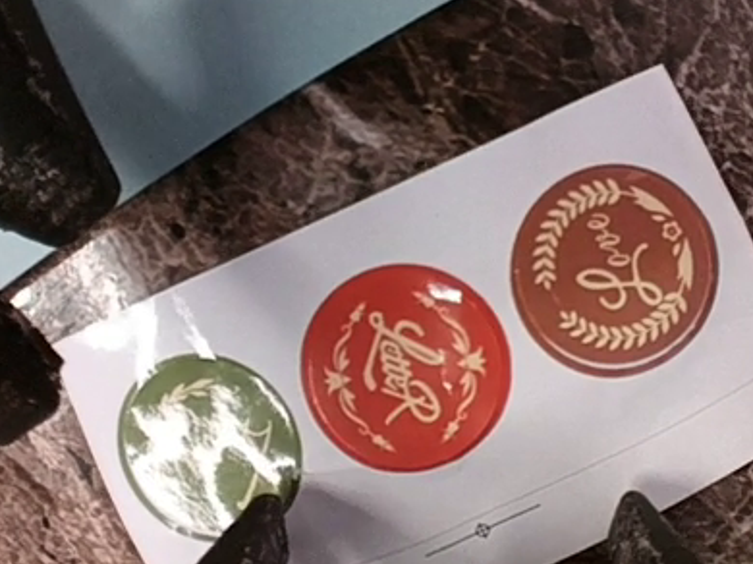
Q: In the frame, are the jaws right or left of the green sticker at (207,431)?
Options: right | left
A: right
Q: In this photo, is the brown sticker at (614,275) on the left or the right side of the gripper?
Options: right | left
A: right
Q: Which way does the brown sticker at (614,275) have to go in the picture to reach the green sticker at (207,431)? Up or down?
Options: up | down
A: down
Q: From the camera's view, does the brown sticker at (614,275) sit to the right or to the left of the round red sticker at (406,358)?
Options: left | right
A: right
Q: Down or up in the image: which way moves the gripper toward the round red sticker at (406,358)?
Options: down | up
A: up
